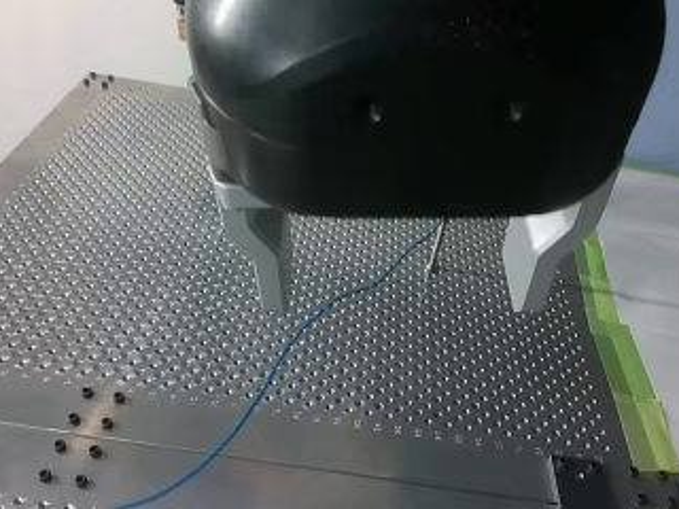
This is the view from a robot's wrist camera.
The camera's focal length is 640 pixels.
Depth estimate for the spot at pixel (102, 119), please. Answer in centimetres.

101.5

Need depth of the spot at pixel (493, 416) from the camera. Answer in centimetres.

64.9

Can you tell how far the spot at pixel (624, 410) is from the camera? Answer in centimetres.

67.8

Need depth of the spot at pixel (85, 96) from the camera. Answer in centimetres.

106.9

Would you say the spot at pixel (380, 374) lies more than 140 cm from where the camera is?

No.

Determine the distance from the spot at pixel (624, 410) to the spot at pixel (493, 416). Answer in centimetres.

15.0

